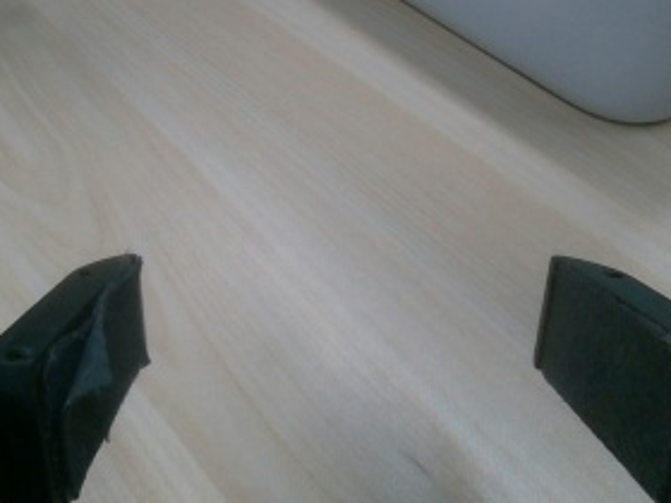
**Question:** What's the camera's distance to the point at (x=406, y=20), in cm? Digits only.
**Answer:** 24.8

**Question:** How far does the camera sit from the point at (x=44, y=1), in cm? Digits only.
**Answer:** 26.1

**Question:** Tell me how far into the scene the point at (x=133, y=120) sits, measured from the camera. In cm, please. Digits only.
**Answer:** 20.9

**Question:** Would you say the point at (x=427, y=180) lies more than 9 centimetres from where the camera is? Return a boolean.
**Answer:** True

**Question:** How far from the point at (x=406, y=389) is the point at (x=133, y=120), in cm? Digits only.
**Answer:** 15.2

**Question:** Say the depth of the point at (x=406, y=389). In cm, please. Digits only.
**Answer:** 14.8

